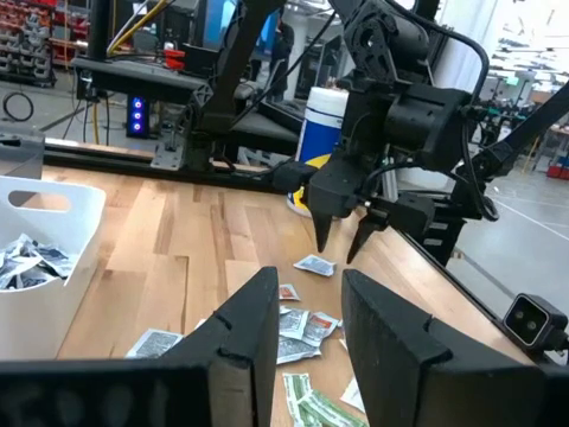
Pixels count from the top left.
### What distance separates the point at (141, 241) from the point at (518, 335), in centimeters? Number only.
43.5

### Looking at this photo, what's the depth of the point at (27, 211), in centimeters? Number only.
37.0

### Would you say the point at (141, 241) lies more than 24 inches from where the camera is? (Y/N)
N

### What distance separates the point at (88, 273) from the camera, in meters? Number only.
0.346

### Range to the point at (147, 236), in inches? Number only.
18.6

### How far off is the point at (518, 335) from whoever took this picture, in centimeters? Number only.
40.7

